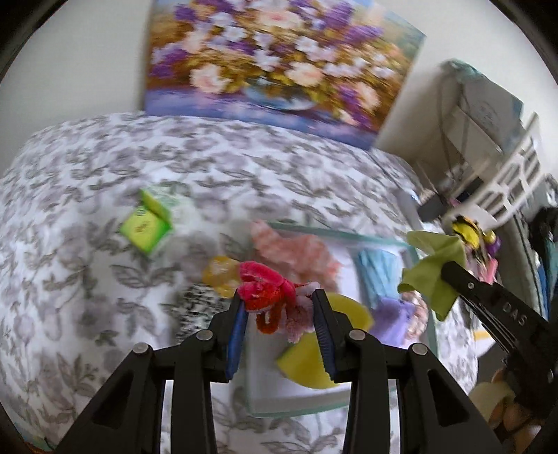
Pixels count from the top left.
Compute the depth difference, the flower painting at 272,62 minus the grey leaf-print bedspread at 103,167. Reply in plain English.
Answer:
It's 0.067 m deeper.
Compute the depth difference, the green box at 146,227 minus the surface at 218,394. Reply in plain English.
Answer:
It's 0.060 m deeper.
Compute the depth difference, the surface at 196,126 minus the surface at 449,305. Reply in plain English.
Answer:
It's 0.273 m deeper.
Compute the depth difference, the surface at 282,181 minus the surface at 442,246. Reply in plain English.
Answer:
It's 0.218 m deeper.
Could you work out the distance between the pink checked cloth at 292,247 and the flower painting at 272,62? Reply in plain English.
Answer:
Somewhere around 0.388 m.
